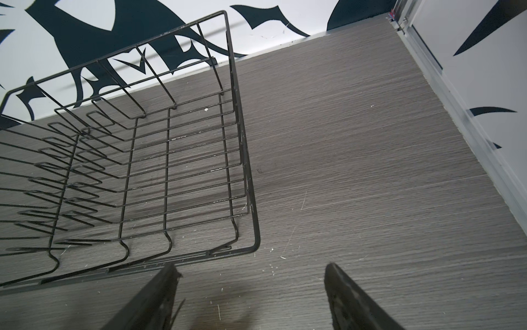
(1) How distant is the rack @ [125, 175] from the gripper fingertips?
Solution: approximately 37.0 cm
